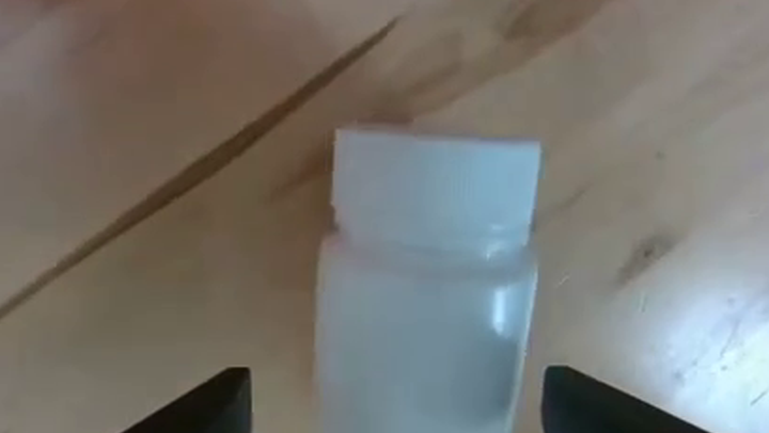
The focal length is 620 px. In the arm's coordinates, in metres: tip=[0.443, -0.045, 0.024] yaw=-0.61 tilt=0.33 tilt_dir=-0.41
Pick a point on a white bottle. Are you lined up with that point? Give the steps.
White bottle: pixel (425, 337)
Going straight down, the gripper lands at: (412, 400)
Offset right in the picture ≈ 0.000 m
Offset up in the picture ≈ 0.014 m
Picture right, in the arm's axes = (cos(yaw), sin(yaw)) = (cos(-0.61), sin(-0.61)) = (0.820, -0.573)
Picture up, in the arm's axes = (-sin(yaw), cos(yaw)) = (0.573, 0.820)
Move = offset right × picture right + offset up × picture up = 0.000 × (0.820, -0.573) + 0.014 × (0.573, 0.820) = (0.008, 0.011) m
Target = tip + move = (0.443, -0.045) + (0.008, 0.011) = (0.451, -0.034) m
Distance to move = √(0.008² + 0.011²) = 0.014 m
Lined up (within 0.02 m)? 0.014 < 0.02, so yes
